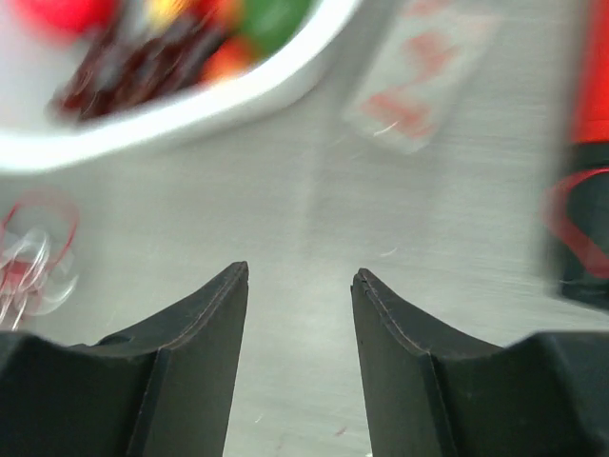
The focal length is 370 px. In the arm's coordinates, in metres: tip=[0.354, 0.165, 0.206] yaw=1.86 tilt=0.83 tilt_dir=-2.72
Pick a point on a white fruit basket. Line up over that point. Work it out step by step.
White fruit basket: pixel (36, 145)
Where the gripper would land: (331, 237)
Offset right in the picture: about -0.151 m
Offset up in the picture: about 0.058 m
Picture right, in the arm's axes = (cos(yaw), sin(yaw)) = (cos(1.86), sin(1.86)) = (-0.285, 0.958)
Picture up, in the arm's axes = (-sin(yaw), cos(yaw)) = (-0.958, -0.285)
Move = offset right * picture right + offset up * picture up = -0.151 * (-0.285, 0.958) + 0.058 * (-0.958, -0.285) = (-0.013, -0.161) m
New position = tip + move = (0.354, 0.165) + (-0.013, -0.161) = (0.341, 0.004) m
Length of the move = sqrt((-0.013)^2 + (-0.161)^2) = 0.162 m
Already lined up (within 0.02 m)? 0.162 >= 0.02, so no
